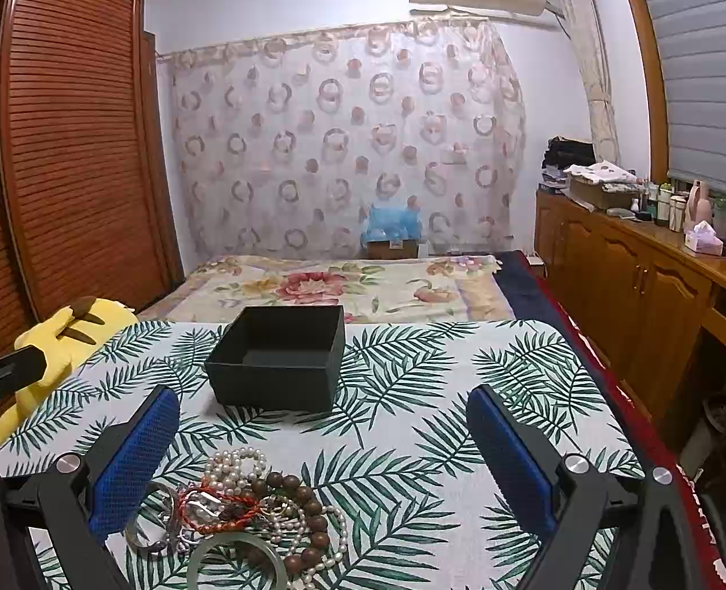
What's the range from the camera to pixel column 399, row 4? 1.65 meters
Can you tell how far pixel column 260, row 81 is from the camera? 1.87 meters
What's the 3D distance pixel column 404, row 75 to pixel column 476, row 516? 2.22 meters
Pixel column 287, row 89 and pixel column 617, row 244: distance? 2.01 meters
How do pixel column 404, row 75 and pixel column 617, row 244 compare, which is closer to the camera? pixel column 617, row 244
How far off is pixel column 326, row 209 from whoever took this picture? 2.20 meters
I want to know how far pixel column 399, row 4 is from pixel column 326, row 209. 1.47 meters
